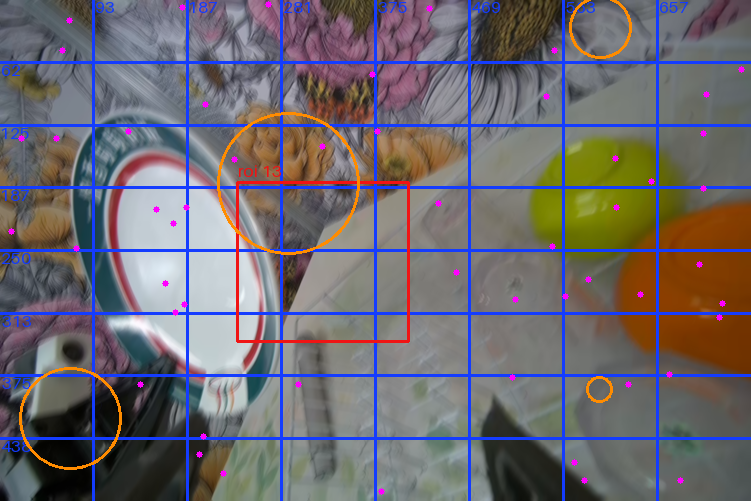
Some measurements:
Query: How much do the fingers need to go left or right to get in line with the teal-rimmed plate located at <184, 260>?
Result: Left by 11.3 cm.
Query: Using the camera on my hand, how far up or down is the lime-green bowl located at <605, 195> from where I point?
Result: Up by 3.4 cm.
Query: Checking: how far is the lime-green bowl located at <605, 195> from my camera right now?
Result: 22.3 cm.
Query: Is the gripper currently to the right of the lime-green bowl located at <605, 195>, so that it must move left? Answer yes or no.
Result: No.
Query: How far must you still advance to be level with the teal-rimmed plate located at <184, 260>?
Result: 12.4 cm.
